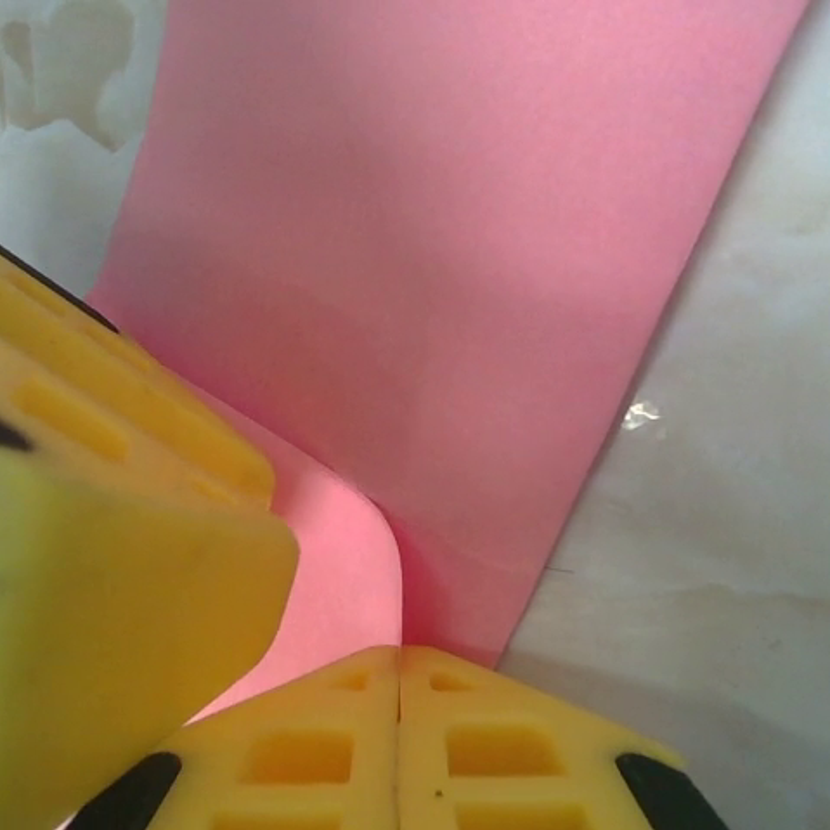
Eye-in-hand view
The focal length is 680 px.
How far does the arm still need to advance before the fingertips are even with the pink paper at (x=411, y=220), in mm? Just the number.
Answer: 30
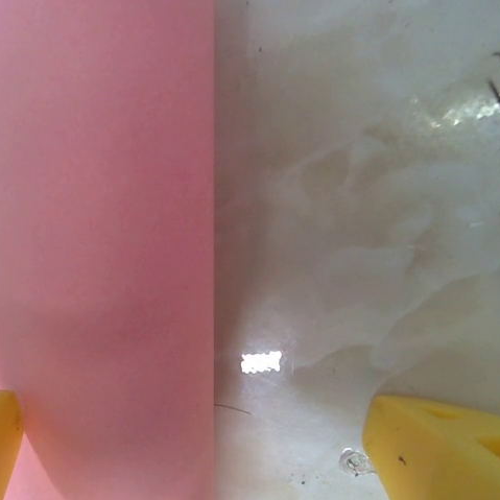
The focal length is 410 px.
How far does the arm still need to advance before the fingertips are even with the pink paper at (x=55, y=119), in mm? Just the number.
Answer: 23
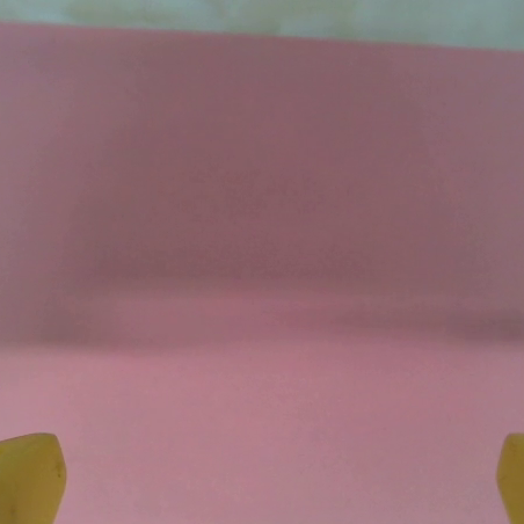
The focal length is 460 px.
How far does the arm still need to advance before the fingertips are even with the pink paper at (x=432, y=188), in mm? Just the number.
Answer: 43
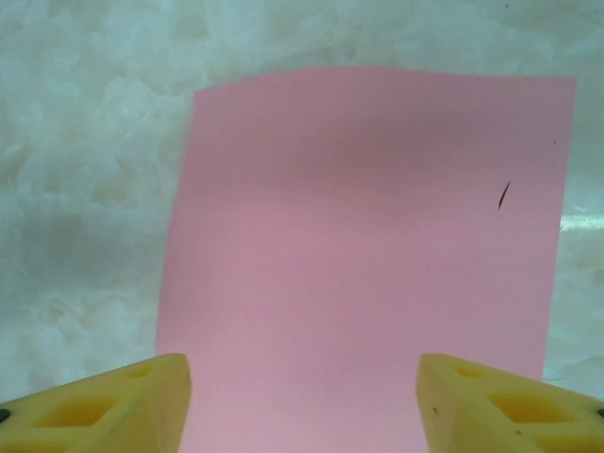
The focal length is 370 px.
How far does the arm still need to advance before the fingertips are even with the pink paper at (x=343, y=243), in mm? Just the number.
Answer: 98
